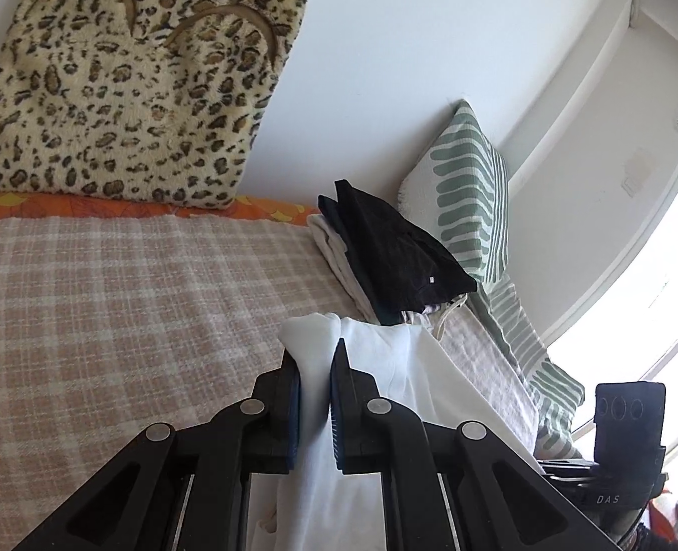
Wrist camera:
the spot at (151,284) distance to camera (inches): 9.5
the spot at (292,54) distance to camera (inches): 14.5
the spot at (550,411) distance to camera (inches): 30.0
the spot at (60,228) distance to camera (inches): 7.9
the spot at (277,5) distance to camera (inches): 9.8
the spot at (571,265) distance to camera (inches): 46.2
